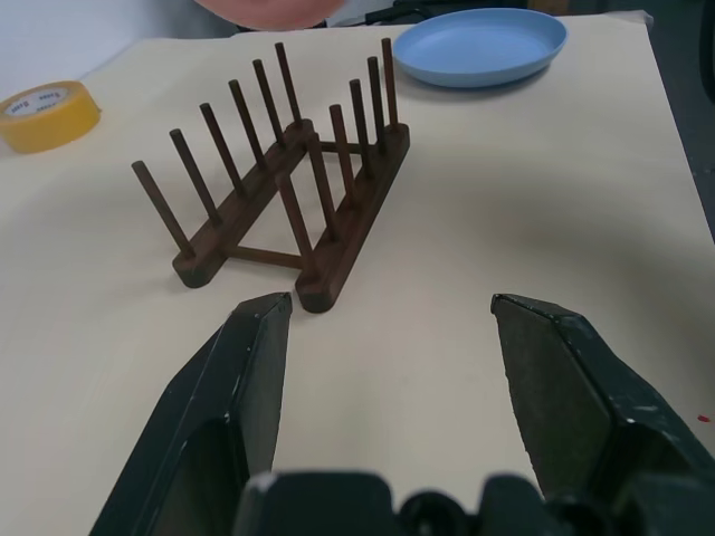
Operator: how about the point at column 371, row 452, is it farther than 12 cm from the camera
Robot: Yes.
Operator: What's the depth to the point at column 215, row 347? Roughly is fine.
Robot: Roughly 7 cm.
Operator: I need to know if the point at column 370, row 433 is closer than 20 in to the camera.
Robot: Yes.
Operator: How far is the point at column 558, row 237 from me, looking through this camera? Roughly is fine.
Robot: Roughly 28 cm.
